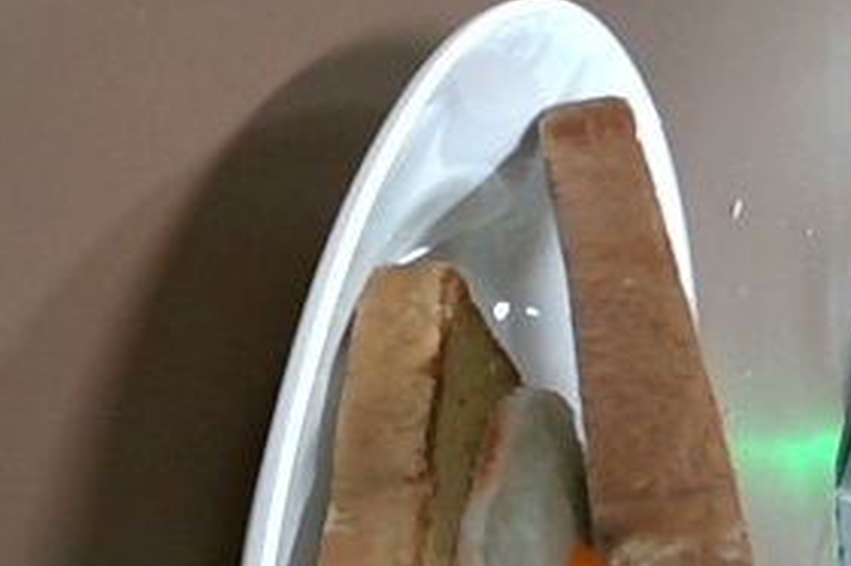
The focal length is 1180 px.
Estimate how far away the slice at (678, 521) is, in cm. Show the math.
Real size ≈ 2.1 cm
Opposite edges: (599, 538), (741, 509)
Apparent size = √((741 − 599)² + (538 − 509)²) = 145 px
Depth = focal length × real size ÷ apparent size = 1180 × 2.1 ÷ 145 = 17.1 cm
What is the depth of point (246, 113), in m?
0.191
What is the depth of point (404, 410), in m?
0.193
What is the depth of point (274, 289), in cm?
20.2
